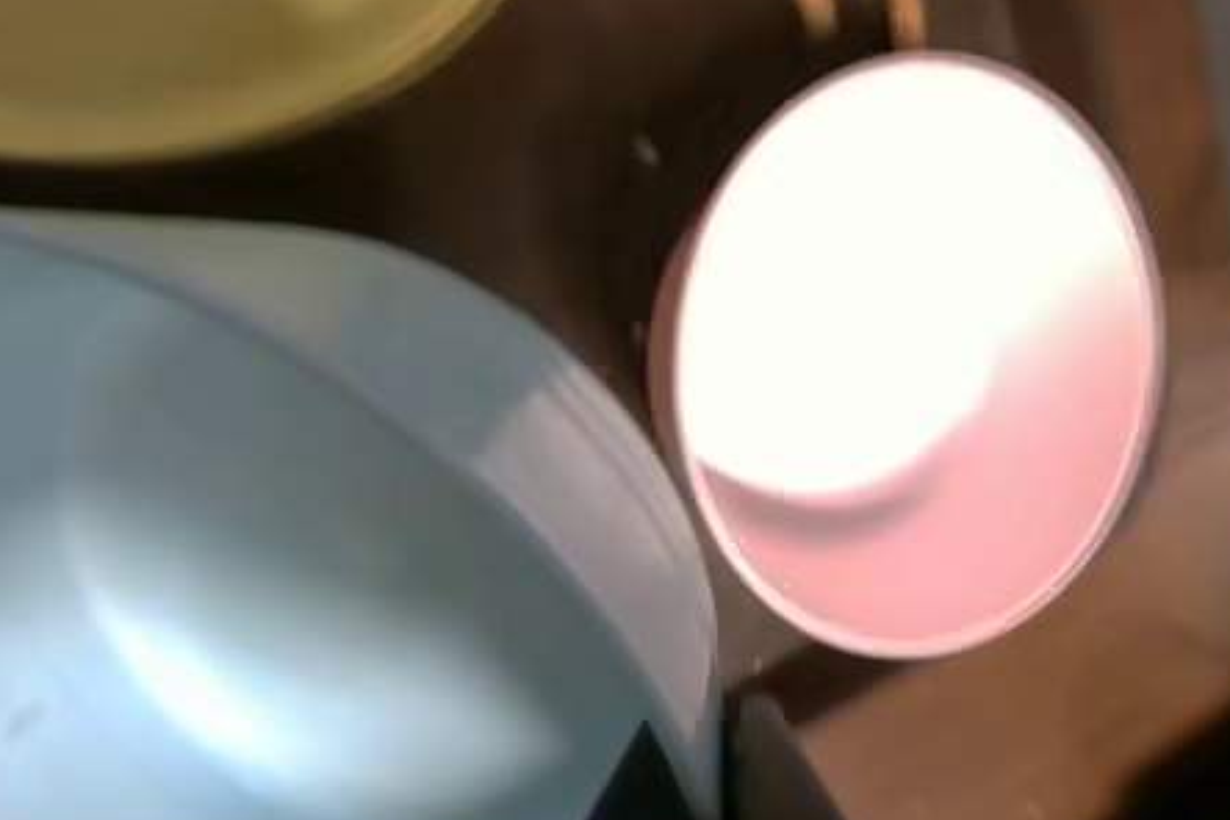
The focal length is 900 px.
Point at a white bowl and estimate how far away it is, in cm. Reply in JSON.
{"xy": [918, 353], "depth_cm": 23.1}
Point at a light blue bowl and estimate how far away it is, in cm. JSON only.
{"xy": [225, 560], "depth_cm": 13.1}
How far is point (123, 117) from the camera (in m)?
0.155
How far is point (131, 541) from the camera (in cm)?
12.8
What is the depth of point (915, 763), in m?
0.253
